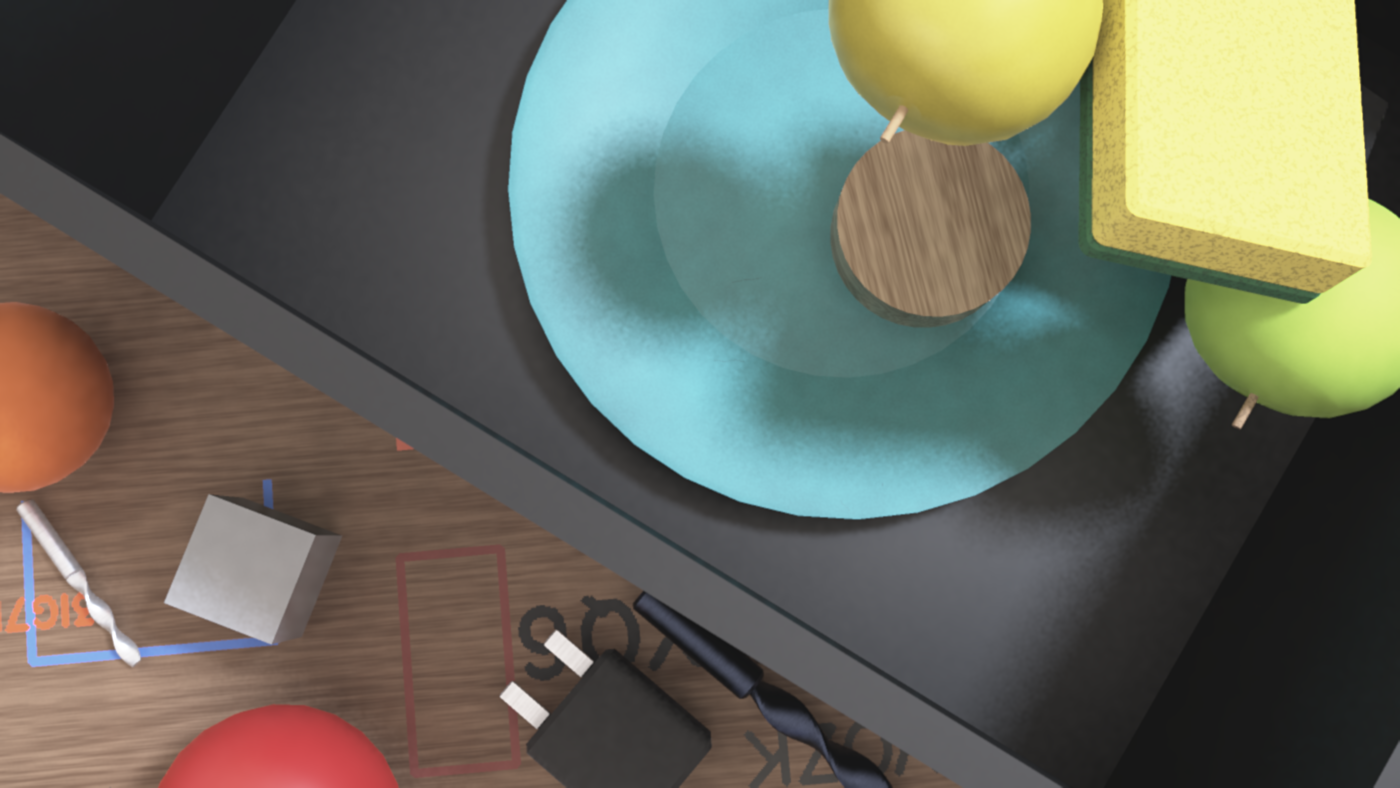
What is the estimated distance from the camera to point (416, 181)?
52.1cm

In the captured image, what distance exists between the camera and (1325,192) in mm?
363

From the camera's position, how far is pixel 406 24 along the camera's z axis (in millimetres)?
526

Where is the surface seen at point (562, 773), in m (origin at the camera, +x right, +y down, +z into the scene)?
(-0.044, 0.121, 0.481)

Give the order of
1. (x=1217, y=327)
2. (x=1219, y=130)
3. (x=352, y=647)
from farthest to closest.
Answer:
(x=352, y=647) → (x=1217, y=327) → (x=1219, y=130)

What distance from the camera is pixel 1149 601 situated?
50.7cm

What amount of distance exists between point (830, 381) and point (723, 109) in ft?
0.332

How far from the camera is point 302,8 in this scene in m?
0.527

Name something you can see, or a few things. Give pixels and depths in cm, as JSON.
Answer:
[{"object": "block", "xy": [253, 569], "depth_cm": 47.4}]

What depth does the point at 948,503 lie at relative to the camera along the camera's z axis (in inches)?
20.10

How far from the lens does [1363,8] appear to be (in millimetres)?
512

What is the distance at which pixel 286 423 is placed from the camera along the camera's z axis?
20.29 inches

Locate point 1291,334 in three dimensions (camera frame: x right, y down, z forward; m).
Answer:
(0.153, -0.015, 0.389)

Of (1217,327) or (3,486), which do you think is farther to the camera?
(3,486)

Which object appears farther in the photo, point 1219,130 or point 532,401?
point 532,401

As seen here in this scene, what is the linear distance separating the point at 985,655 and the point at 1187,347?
0.126 meters

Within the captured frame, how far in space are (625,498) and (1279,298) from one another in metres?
0.224

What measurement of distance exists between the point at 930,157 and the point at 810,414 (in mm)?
93
